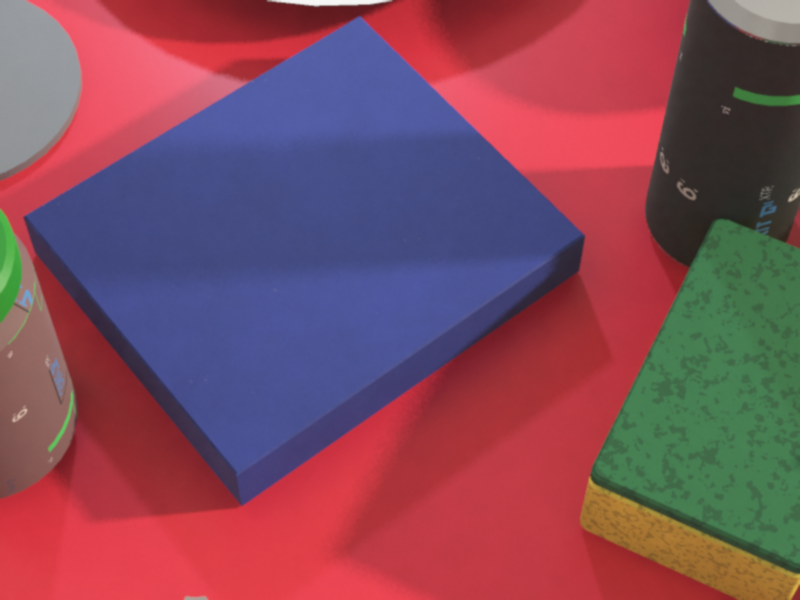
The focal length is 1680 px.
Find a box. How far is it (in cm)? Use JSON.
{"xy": [303, 253], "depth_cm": 57.9}
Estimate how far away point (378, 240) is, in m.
0.58
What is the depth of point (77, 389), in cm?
57.8
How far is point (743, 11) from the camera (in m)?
0.49
